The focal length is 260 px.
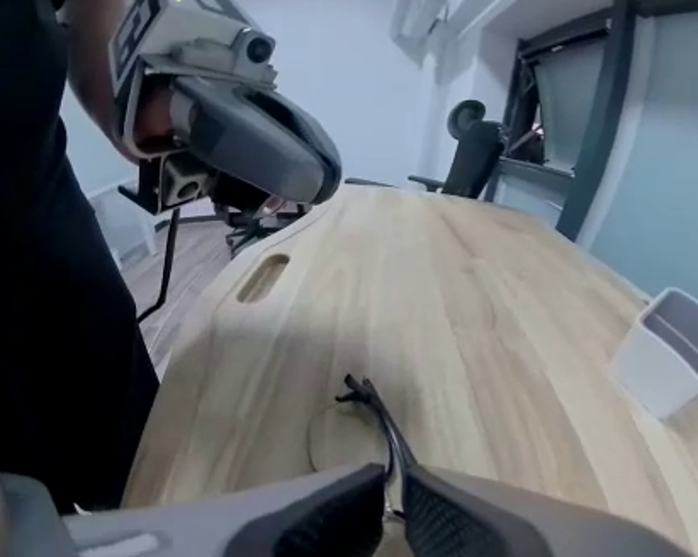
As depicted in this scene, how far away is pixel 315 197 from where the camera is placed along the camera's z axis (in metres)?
0.130

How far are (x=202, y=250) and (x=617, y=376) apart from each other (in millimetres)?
2676

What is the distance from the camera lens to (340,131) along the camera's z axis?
268.7 centimetres

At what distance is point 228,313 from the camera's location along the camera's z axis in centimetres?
24.7

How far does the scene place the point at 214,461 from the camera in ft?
0.391

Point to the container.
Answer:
(671, 352)

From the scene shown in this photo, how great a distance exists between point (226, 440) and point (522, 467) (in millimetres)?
184

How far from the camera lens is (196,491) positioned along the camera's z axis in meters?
0.102

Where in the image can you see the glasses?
[371, 410]

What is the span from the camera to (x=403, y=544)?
81mm

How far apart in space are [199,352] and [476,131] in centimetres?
107.9

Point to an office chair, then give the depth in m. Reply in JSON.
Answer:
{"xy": [471, 141], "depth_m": 0.892}

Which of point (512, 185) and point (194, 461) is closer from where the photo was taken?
point (194, 461)

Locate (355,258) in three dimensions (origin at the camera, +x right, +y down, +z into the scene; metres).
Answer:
(0.009, -0.027, 0.363)

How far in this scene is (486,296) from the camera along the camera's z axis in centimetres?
28.4

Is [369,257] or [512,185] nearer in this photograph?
[369,257]

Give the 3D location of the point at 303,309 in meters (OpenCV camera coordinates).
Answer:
(-0.045, 0.030, 0.252)

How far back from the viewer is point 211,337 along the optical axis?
216mm

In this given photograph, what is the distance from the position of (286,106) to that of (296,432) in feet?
0.689

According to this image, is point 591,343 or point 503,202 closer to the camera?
point 591,343
